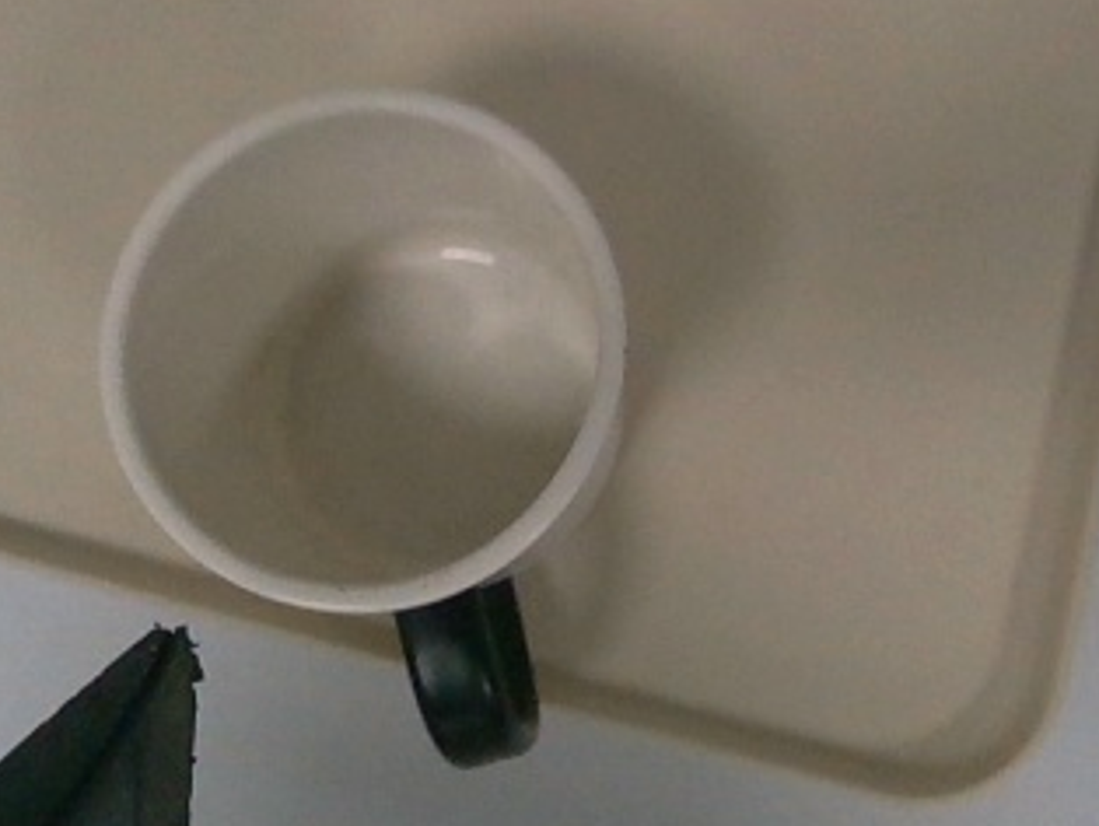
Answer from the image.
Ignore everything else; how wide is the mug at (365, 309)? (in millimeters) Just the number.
93

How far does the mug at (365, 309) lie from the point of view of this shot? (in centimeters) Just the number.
33.8

